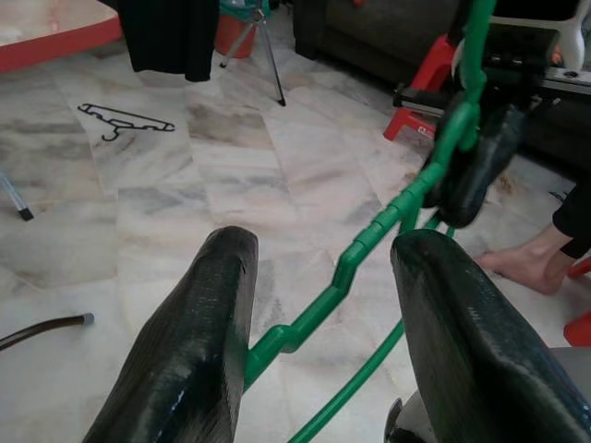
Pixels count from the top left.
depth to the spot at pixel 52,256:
96 cm.
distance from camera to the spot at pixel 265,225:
116 cm.
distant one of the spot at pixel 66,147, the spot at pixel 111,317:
The spot at pixel 66,147.
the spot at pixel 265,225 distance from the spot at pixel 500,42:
99 cm.
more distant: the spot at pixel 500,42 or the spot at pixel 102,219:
The spot at pixel 102,219.
